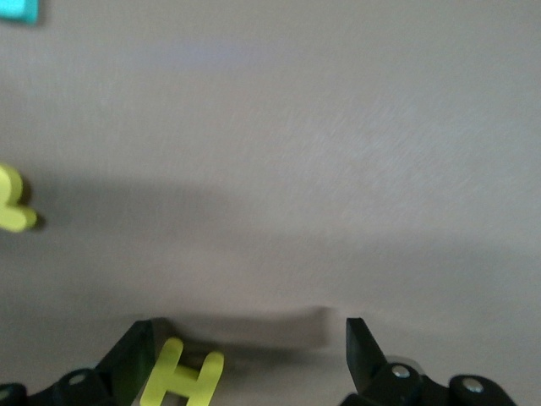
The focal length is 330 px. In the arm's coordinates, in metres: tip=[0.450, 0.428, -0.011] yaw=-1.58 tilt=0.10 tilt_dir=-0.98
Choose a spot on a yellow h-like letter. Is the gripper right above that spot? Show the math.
Yellow h-like letter: at (170, 376)
Going straight down, the gripper lands at: (250, 323)
Gap right in the picture ≈ -0.037 m
Gap up in the picture ≈ -0.016 m
Picture right, in the arm's axes = (cos(yaw), sin(yaw)) = (cos(-1.58), sin(-1.58)) = (-0.009, -1.000)
Picture up, in the arm's axes = (-sin(yaw), cos(yaw)) = (1.000, -0.009)
Move = gap right × picture right + gap up × picture up = -0.037 × (-0.009, -1.000) + (-0.016) × (1.000, -0.009) = (-0.016, 0.037) m
Target = tip + move = (0.450, 0.428) + (-0.016, 0.037) = (0.434, 0.465) m
Length of the move = √((-0.016)² + 0.037²) = 0.040 m
Lined up (within 0.02 m)? 0.040 ≥ 0.02, so no
